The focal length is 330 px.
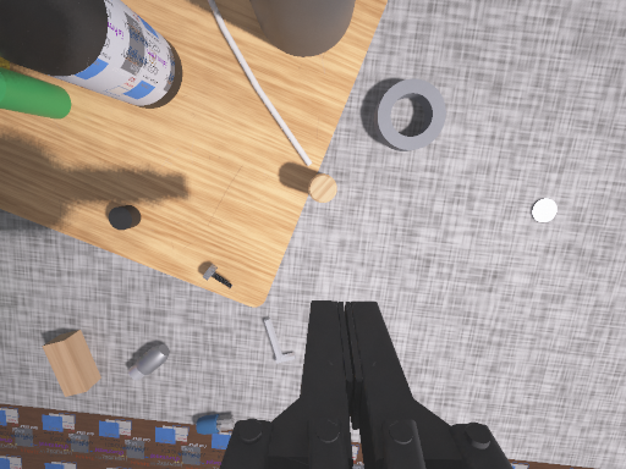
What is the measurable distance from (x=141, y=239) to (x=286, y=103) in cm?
17.5

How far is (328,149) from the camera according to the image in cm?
28.0

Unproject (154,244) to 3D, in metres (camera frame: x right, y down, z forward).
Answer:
(-0.141, 0.009, 0.297)

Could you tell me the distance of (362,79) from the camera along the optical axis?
0.882 feet

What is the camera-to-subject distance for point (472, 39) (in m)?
0.26

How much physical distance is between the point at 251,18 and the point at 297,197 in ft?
0.47

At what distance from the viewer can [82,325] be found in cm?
31.5

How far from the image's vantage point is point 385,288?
0.992 ft

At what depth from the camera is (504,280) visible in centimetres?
29.9

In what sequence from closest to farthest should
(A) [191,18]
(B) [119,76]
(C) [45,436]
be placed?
(B) [119,76] → (A) [191,18] → (C) [45,436]

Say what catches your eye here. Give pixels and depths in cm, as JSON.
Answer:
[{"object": "bottle", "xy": [92, 48], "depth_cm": 17.1}, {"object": "bolt", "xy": [215, 276], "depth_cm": 29.2}, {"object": "cylinder", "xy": [322, 188], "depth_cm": 24.2}, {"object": "hex key", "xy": [275, 343], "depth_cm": 30.8}, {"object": "cap", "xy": [124, 218], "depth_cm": 27.8}, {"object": "coin", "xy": [544, 210], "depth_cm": 28.4}]

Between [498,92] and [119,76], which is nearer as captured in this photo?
[119,76]

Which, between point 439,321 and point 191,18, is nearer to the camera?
point 191,18

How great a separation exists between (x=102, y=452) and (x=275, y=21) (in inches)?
57.59

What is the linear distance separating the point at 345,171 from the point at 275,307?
138 millimetres

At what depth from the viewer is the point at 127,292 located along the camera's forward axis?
30.8 centimetres

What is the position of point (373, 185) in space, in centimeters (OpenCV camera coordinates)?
(5.2, -4.2, 28.5)

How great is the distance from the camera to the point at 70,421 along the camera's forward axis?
3.680 feet
